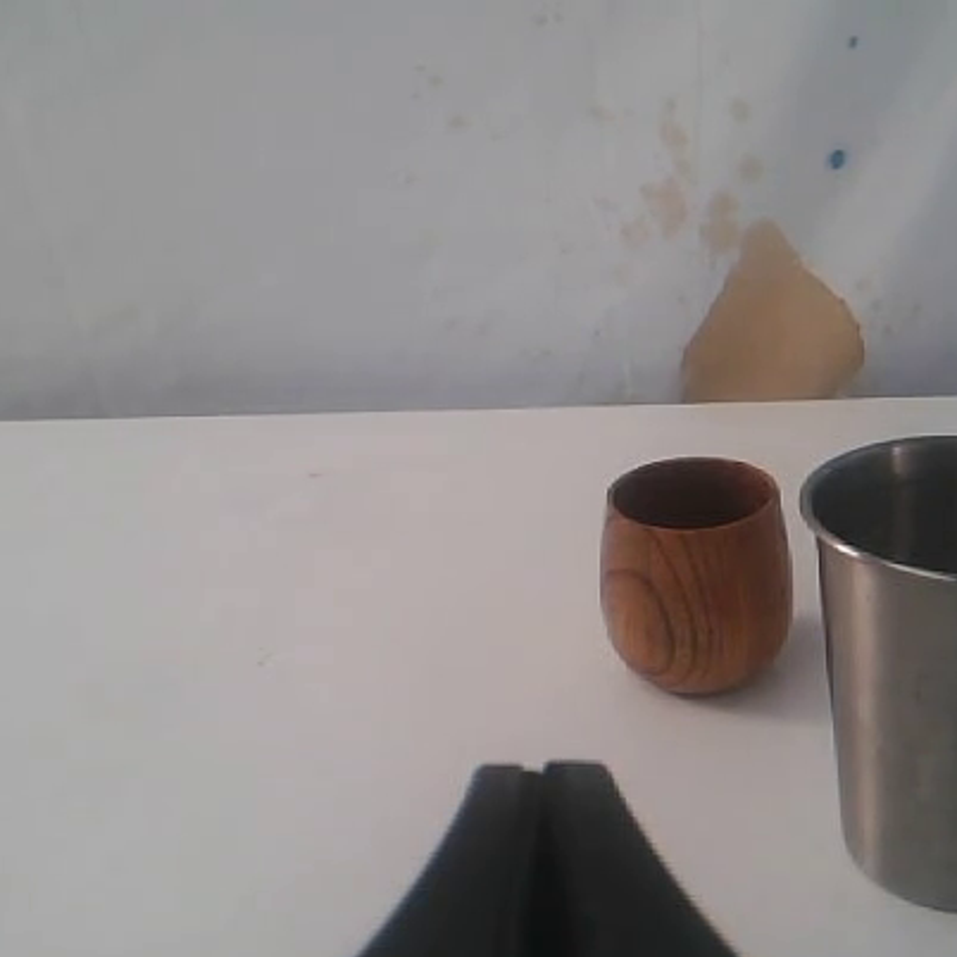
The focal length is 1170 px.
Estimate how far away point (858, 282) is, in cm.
70.3
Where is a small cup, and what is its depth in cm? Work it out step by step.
Position in the image: (696, 582)
Opposite edges: (696, 458), (696, 693)
Size in the image = 693 - 458 = 235 px
Actual size ~ 9.2 cm
Depth = focal length * actual size / size in the image = 1170 * 9.2 / 235 = 45.8 cm
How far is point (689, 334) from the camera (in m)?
0.732
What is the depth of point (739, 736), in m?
0.434
